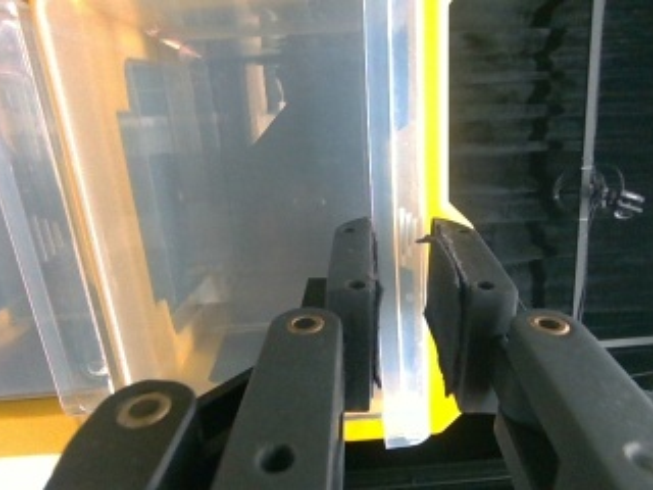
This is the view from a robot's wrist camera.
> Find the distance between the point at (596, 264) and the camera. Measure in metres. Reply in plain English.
Measured from the camera, the point at (596, 264) is 1.88 m away.
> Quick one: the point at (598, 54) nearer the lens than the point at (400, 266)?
No.
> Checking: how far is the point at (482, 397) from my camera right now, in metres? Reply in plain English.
The point at (482, 397) appears at a camera distance of 0.08 m.
